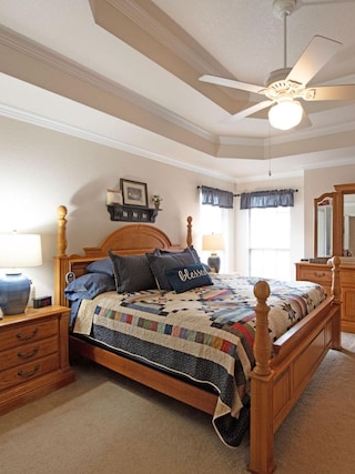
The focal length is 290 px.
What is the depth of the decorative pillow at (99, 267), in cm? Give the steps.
Opposite edges: (85, 267), (113, 267)
Real size ~ 28.7 cm
Size in the image = 113 - 85 = 28 px
Distance = focal length * real size / size in the image = 290 * 28.7 / 28 = 297.2 cm
